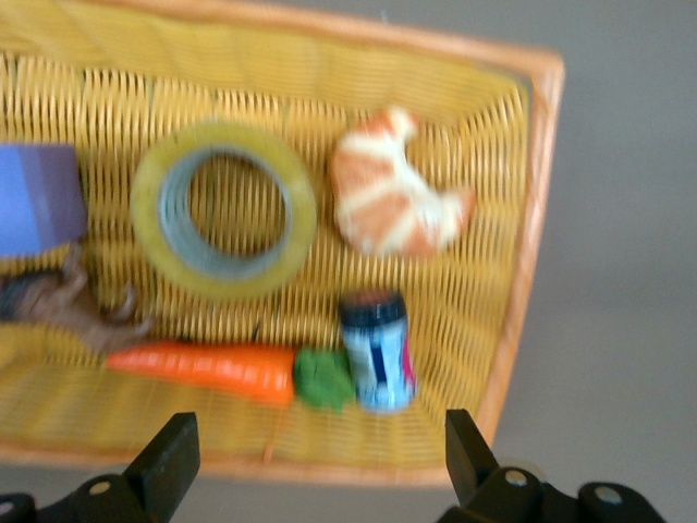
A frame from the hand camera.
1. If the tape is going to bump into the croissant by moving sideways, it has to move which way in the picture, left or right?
right
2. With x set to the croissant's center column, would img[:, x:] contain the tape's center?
no
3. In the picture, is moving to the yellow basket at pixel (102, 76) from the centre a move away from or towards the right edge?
away from
